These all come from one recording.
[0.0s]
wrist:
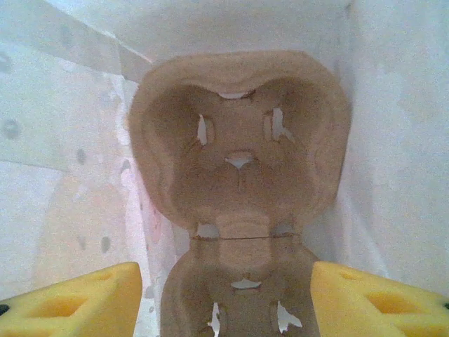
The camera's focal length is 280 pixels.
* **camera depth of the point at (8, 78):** 7.6 cm
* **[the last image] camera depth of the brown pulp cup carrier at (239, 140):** 17.9 cm
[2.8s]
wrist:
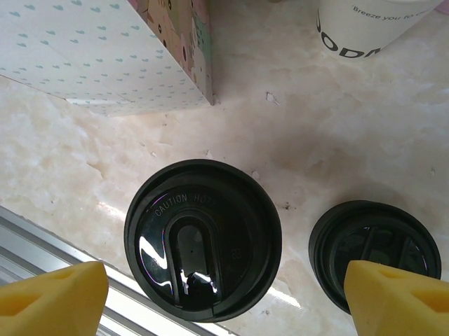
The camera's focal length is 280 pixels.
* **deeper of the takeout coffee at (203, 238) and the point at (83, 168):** the point at (83, 168)
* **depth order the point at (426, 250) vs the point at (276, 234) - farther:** the point at (426, 250)
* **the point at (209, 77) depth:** 25.0 cm
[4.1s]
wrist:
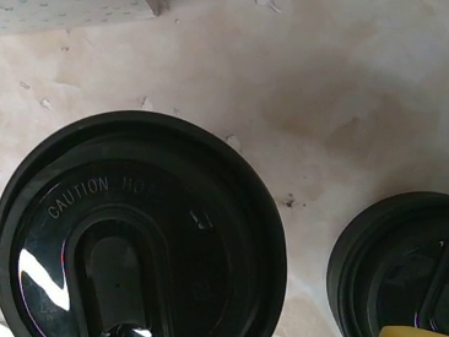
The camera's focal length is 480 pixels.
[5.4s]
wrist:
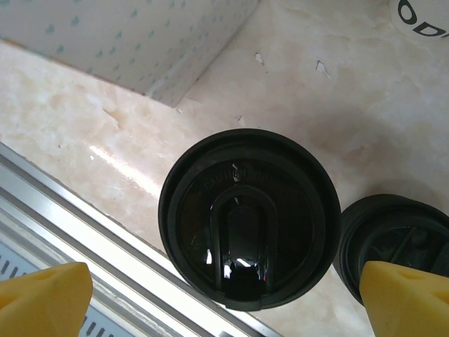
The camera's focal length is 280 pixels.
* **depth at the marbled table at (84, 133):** 25.8 cm
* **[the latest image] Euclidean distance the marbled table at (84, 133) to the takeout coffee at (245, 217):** 20.6 cm
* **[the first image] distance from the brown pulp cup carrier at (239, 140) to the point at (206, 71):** 7.1 cm
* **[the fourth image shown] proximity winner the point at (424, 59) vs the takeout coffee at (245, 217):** the takeout coffee at (245, 217)
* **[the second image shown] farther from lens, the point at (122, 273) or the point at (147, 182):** the point at (122, 273)
